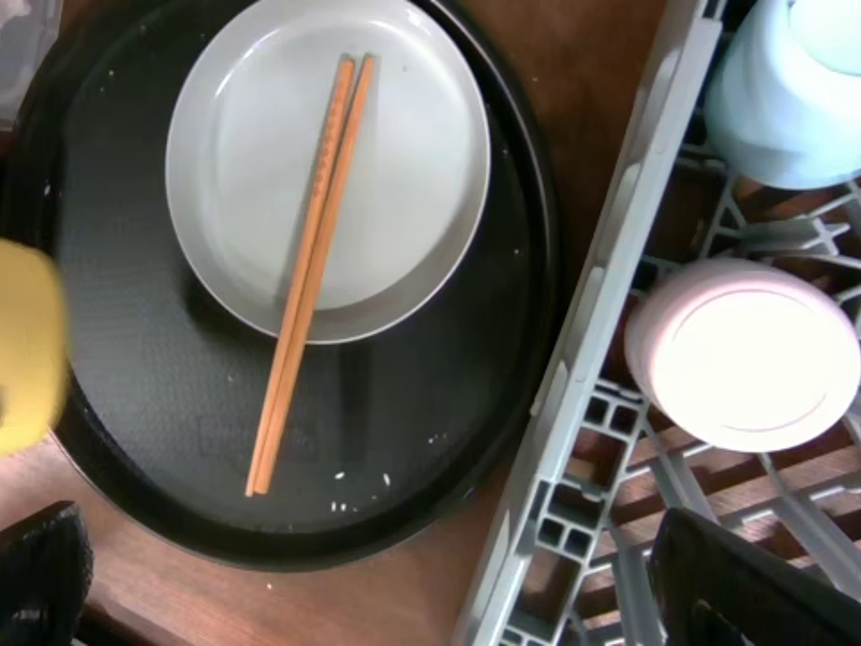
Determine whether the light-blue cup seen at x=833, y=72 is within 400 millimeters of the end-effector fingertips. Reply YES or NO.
YES.
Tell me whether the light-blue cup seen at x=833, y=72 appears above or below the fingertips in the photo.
The light-blue cup seen at x=833, y=72 appears above the fingertips in the photo.
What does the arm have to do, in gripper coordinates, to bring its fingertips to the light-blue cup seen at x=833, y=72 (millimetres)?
In the end effector's own frame, reaching the light-blue cup seen at x=833, y=72 takes a move of 134 millimeters to the right, 68 millimeters up and 109 millimeters forward.
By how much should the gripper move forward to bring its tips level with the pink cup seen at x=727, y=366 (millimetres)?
Something like 88 millimeters.
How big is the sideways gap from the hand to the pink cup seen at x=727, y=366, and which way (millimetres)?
114 millimeters to the right to line up with the pink cup seen at x=727, y=366.
